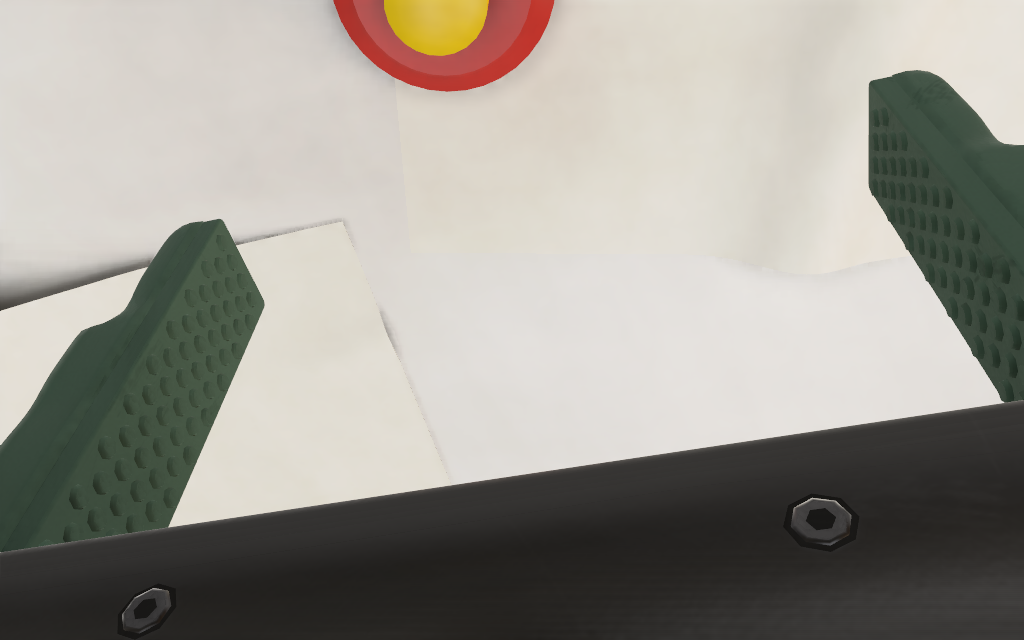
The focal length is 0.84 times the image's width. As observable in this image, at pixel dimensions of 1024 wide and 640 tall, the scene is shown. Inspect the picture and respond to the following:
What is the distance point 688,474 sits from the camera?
0.064 metres

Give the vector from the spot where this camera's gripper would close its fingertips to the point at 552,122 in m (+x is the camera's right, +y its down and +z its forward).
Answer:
(0.009, -0.044, 0.133)

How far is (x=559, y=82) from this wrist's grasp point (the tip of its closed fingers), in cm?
13.7

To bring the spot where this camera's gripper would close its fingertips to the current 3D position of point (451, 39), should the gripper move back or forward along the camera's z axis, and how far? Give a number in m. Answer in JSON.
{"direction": "forward", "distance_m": 0.085}

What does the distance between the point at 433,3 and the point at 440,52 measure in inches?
0.55

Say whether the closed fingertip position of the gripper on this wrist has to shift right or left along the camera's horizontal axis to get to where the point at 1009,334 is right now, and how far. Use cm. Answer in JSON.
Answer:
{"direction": "right", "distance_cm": 5.1}

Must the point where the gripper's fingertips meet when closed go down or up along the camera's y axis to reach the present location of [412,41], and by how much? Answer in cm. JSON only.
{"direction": "up", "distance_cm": 5.6}

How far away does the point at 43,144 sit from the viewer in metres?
0.293

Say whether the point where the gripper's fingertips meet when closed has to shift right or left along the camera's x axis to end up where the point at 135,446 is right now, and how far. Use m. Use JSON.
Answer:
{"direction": "left", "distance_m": 0.056}

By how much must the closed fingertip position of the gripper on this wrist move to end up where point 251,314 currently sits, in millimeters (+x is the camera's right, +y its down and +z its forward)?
(-52, 20, 6)

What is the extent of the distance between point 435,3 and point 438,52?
1.4 centimetres

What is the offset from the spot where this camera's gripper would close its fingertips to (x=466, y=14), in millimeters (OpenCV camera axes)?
(-17, -62, 81)

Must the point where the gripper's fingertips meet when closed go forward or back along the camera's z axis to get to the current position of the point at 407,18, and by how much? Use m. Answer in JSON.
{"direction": "forward", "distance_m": 0.082}

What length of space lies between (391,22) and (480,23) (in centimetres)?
2.4

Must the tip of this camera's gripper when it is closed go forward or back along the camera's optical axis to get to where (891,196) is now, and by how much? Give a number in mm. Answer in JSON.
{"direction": "back", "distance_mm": 19}

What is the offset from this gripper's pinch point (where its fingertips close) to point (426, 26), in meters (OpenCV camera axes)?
(-0.028, -0.059, 0.083)

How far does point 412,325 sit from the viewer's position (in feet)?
1.099

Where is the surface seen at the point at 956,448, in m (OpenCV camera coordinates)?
(0.031, 0.009, 0.060)

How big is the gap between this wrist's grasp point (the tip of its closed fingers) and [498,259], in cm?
16.5

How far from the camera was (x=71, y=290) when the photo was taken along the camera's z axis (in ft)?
1.039
